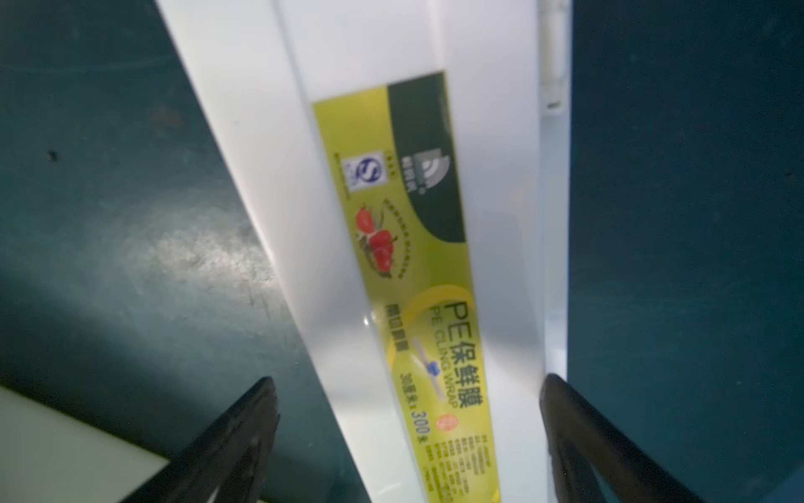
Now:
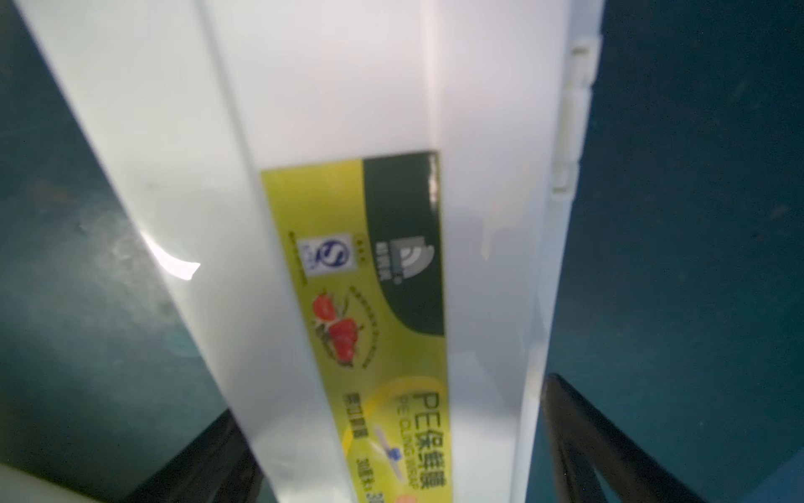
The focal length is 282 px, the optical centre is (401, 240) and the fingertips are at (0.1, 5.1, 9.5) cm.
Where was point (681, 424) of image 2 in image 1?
[717, 382]
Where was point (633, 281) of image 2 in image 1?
[668, 221]
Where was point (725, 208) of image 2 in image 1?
[759, 146]
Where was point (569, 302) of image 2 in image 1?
[603, 244]
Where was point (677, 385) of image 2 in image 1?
[713, 336]
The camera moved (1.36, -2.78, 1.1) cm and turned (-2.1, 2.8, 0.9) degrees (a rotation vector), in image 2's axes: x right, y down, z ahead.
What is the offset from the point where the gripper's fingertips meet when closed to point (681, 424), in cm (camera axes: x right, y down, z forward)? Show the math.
In image 1: (717, 382)
Lens distortion: small
With the camera's turn undone = (717, 382) rotated by (2.1, -2.8, -0.9) degrees = (685, 358)
Shift in y = 358 − 424 = -66 px
Pixels from centre = 358 − 240 = 118 px
Depth = (focal length × move down − pixels from centre × move ahead) / shift = (282 × (-2.78) − 118 × 1.1) / (-66) = (-783.96 − 129.8) / (-66) = -913.76 / (-66) = 13.8 cm
Right of the camera ≈ 13.7 cm
Down from the camera ≈ 8.4 cm
From the fingertips = (right, down, depth) − fingertips = (13.7, 8.4, 13.8) − (0.1, 5.1, 9.5) = (13.6, 3.3, 4.3) cm
Between the fingers? no
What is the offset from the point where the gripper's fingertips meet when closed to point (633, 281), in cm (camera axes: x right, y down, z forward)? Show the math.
In image 1: (668, 221)
Lens distortion: small
With the camera's turn undone = (668, 221) rotated by (2.1, -2.8, -0.9) degrees = (643, 208)
Shift in y = 208 − 281 = -73 px
Pixels from centre = 208 − 240 = -32 px
Depth = (focal length × move down − pixels from centre × move ahead) / shift = (282 × (-2.78) − (-32) × 1.1) / (-73) = (-783.96 − (-35.2)) / (-73) = -748.76 / (-73) = 10.3 cm
Right of the camera = (x − centre x) × depth / focal length = (633 − 401) × 10.3 / 282 = 8.5 cm
Down from the camera = (y − centre y) × depth / focal length = (281 − 240) × 10.3 / 282 = 1.5 cm
From the fingertips = (right, down, depth) − fingertips = (8.5, 1.5, 10.3) − (0.1, 5.1, 9.5) = (8.4, -3.6, 0.8) cm
Between the fingers? no
